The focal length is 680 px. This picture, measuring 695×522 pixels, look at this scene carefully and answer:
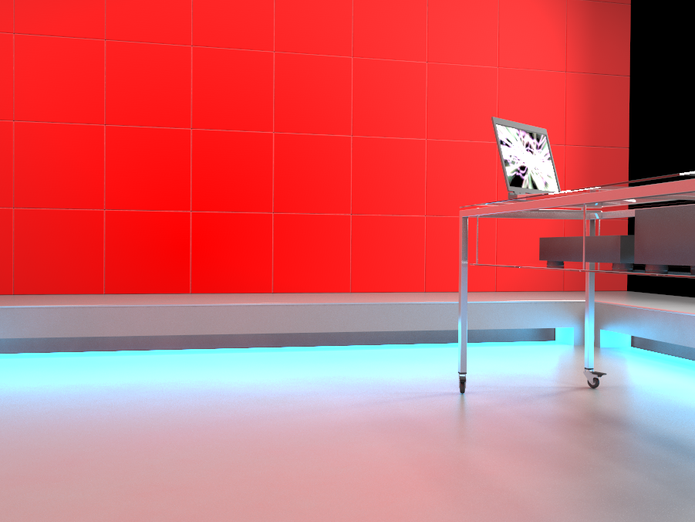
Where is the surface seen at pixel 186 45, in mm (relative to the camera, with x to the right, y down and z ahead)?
(-974, -1302, 4108)

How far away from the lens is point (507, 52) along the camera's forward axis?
459 cm

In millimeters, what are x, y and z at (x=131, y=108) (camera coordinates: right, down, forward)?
(-1284, -905, 4041)

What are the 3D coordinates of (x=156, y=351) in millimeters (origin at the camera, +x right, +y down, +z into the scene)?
(-973, 461, 3468)

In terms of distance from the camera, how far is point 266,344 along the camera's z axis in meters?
3.65

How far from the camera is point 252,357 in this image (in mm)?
3327

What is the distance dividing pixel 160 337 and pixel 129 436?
1.66 meters

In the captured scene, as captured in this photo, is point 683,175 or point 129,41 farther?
point 129,41

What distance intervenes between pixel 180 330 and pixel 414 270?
67.1 inches

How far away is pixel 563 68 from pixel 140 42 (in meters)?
2.78

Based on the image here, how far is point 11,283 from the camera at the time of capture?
3.91 metres

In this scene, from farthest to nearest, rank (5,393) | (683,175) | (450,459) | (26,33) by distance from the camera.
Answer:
(26,33) → (5,393) → (450,459) → (683,175)

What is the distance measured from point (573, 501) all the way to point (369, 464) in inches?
19.0

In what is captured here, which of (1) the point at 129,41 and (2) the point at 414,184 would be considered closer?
(1) the point at 129,41

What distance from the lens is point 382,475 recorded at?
5.27 feet

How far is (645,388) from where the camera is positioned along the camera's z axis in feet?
8.72

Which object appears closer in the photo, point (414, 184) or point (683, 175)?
point (683, 175)

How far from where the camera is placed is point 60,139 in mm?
3955

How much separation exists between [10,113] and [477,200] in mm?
2912

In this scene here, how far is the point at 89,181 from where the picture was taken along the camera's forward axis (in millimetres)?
3997

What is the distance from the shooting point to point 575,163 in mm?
4719

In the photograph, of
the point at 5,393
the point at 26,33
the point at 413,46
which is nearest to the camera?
the point at 5,393

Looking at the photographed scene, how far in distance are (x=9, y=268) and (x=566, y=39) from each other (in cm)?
385
